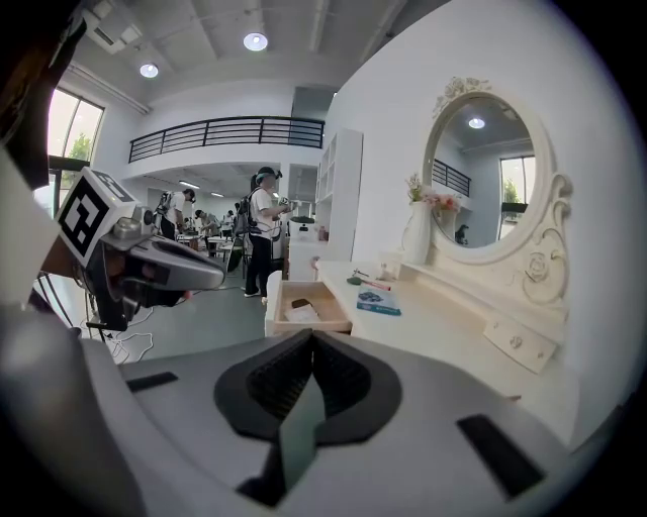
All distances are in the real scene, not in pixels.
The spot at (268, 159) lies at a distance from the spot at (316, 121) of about 1.55 m.
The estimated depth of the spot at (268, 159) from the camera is 3.02 m.
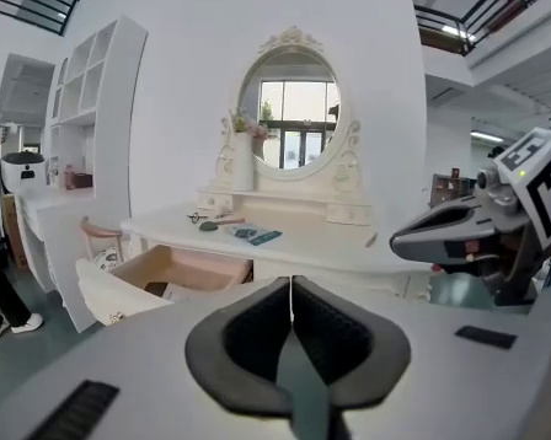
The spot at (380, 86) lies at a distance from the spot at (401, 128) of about 0.21 m.
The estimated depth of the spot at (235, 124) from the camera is 0.68 m.
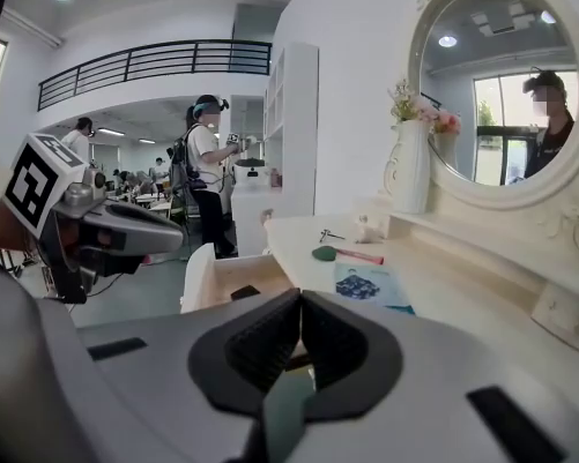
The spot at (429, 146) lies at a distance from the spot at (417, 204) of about 0.17 m.
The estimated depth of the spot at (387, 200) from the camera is 0.54 m.
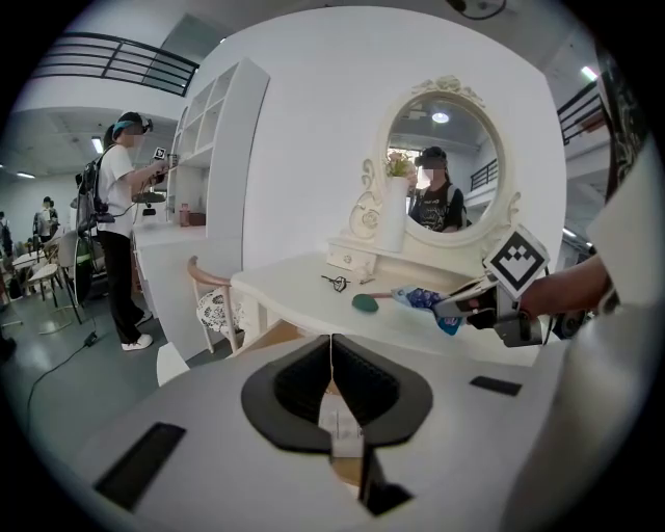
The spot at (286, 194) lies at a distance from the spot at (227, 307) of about 0.59 m.
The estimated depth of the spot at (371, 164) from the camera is 0.53 m.
